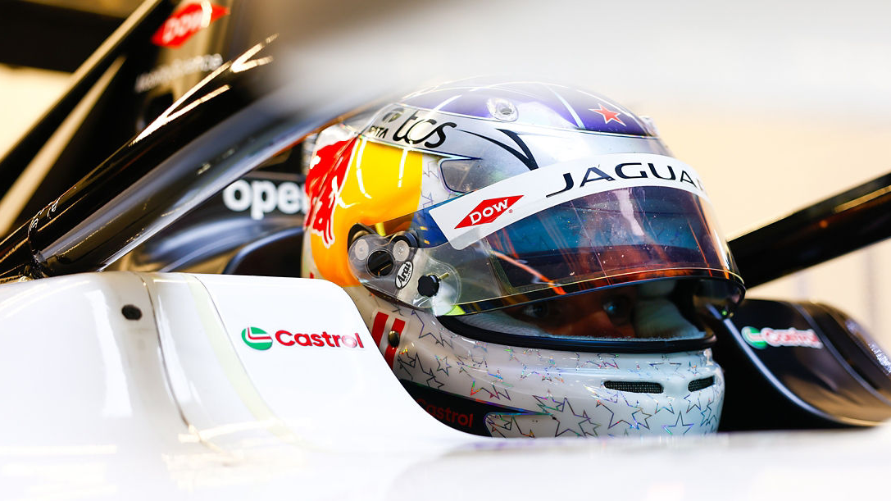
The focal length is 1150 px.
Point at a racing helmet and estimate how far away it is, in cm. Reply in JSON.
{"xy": [526, 260], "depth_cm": 84.0}
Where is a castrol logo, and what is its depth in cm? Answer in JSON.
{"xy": [299, 339], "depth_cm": 74.3}
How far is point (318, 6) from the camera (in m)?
0.417
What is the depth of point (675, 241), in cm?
86.7
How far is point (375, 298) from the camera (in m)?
0.915
